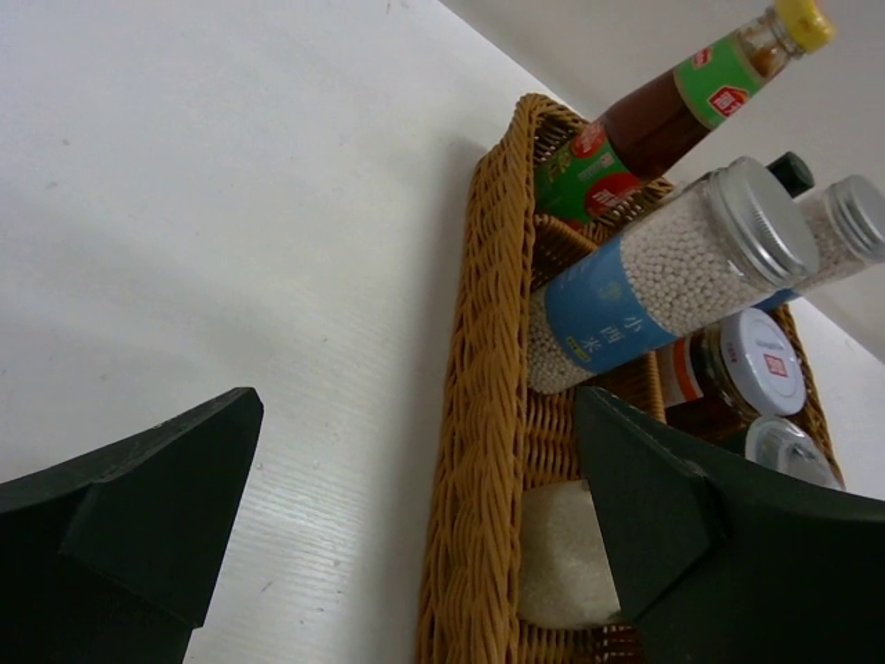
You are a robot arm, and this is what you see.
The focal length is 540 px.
The remaining forward travel before the fingers are even with the sauce bottle seen at (664, 116) is 20.1 centimetres.
The gap from the gripper tips to the cylinder seen at (664, 270) is around 14.3 centimetres.
Relative to the jaws, the side-to-side position of the sauce bottle seen at (664, 116) is 13.3 centimetres to the right.
